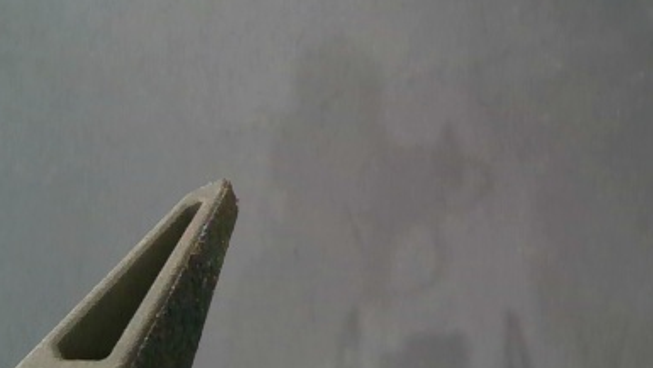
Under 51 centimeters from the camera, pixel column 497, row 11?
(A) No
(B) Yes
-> (B)
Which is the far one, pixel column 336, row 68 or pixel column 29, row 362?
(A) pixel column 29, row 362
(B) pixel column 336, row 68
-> (B)
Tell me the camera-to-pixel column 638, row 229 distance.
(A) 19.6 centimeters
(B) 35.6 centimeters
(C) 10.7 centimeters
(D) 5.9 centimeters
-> (B)
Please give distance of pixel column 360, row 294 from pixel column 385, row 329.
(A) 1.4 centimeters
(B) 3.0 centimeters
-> (B)
